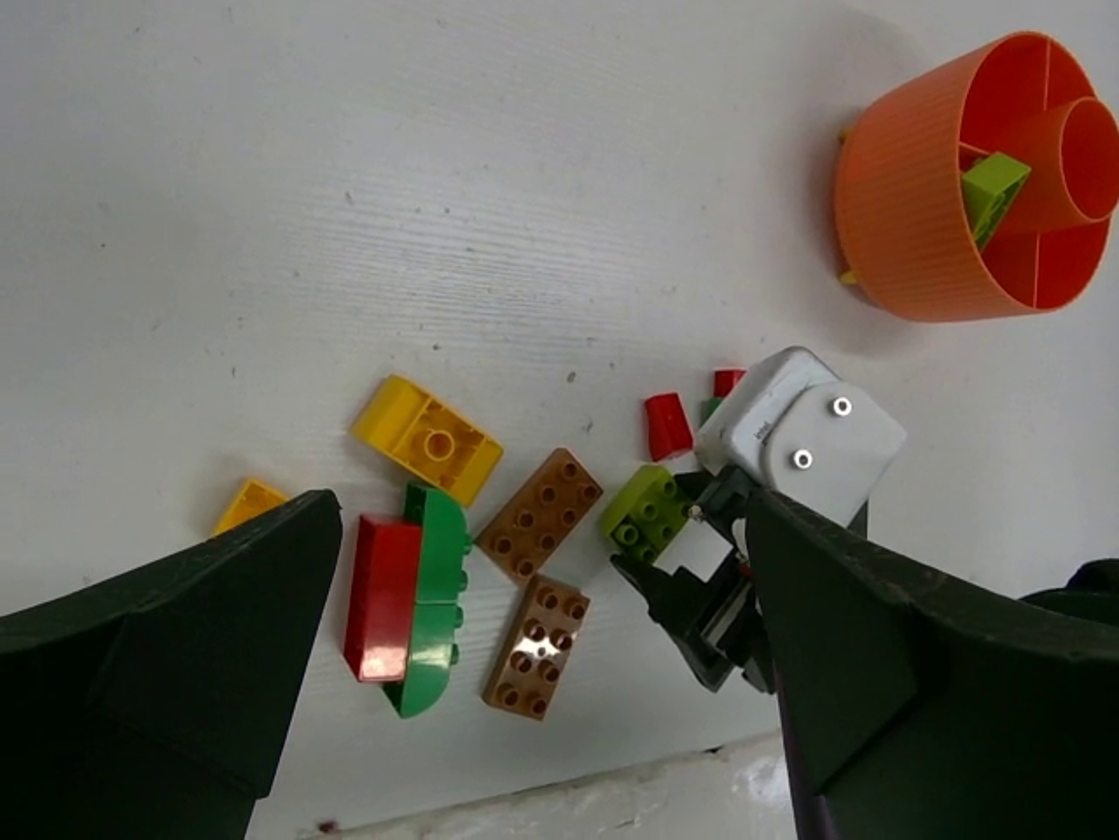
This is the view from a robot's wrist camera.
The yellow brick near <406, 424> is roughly 3.2cm across.
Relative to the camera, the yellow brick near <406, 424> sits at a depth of 28.8cm.
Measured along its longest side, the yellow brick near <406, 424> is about 6.1cm.
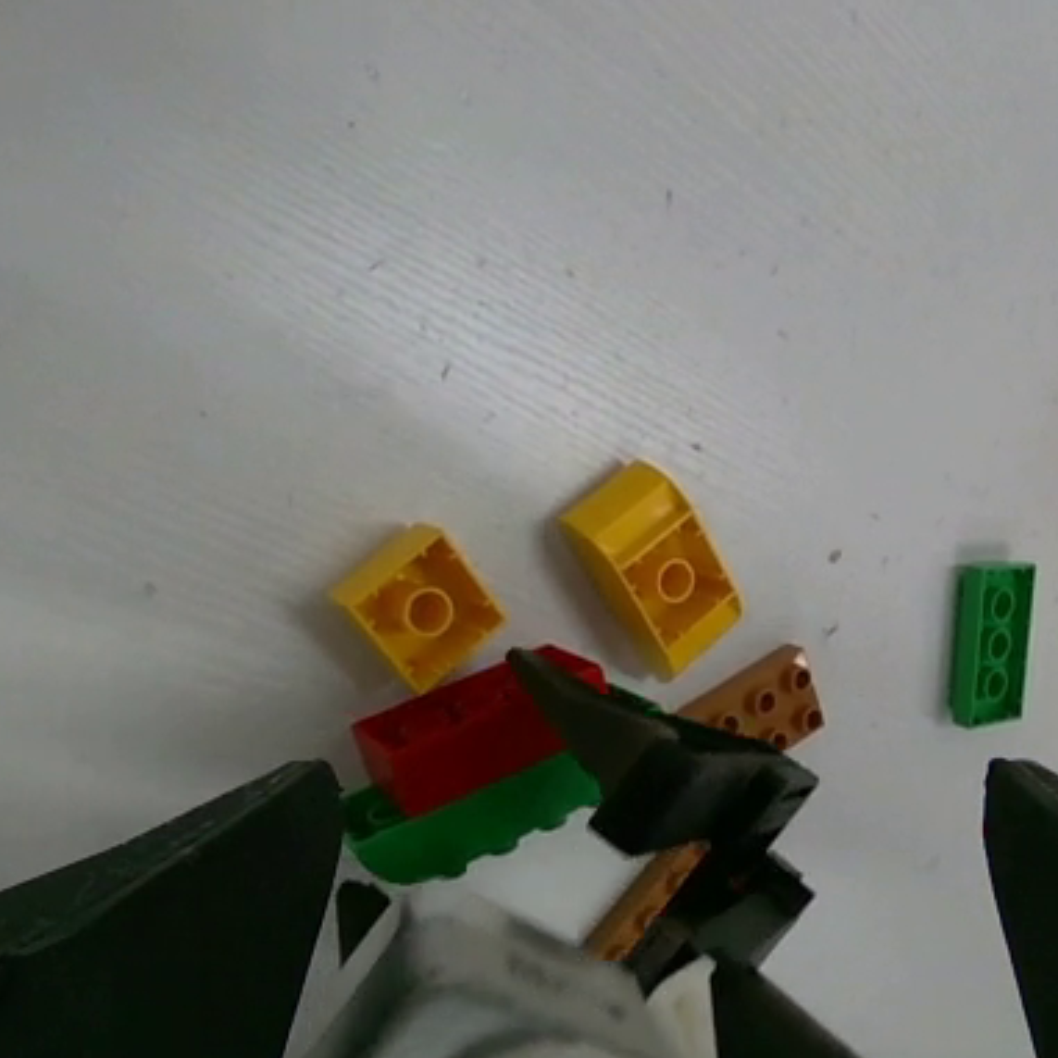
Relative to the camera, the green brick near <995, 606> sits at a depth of 43.0cm.
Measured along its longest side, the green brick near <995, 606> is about 6.3cm.
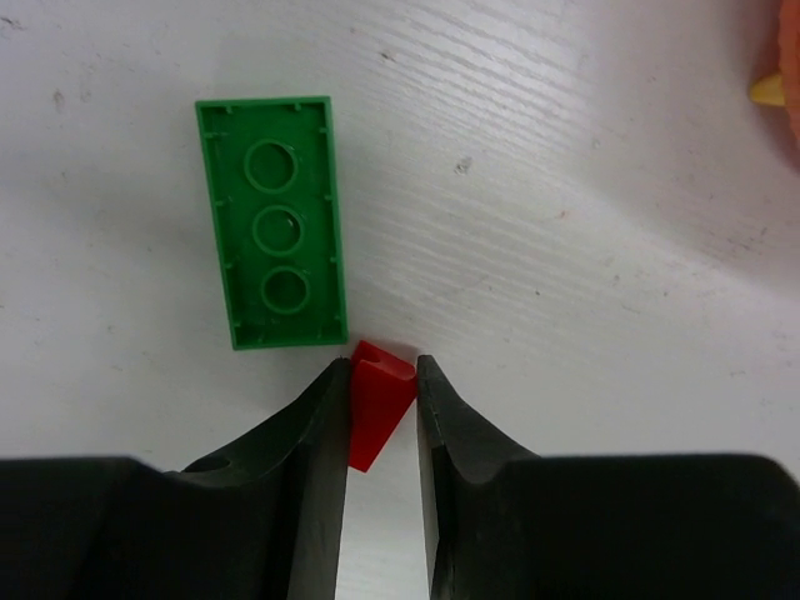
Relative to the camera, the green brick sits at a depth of 12.2cm.
